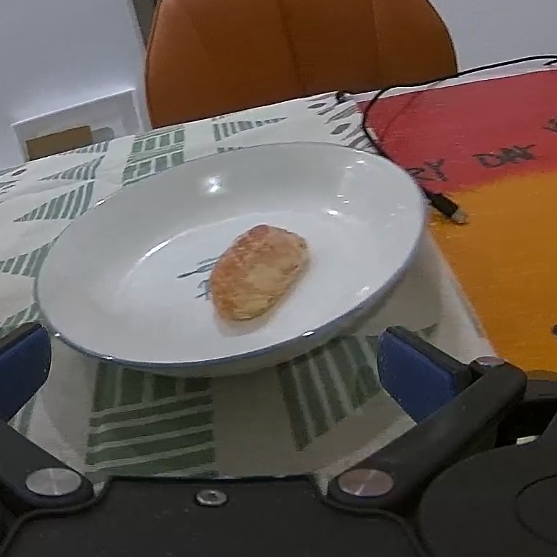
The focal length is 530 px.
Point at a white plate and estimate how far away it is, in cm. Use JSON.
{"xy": [123, 282], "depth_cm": 30.3}
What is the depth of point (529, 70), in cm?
51.5
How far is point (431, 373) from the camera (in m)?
0.100
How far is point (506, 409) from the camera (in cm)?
7.2
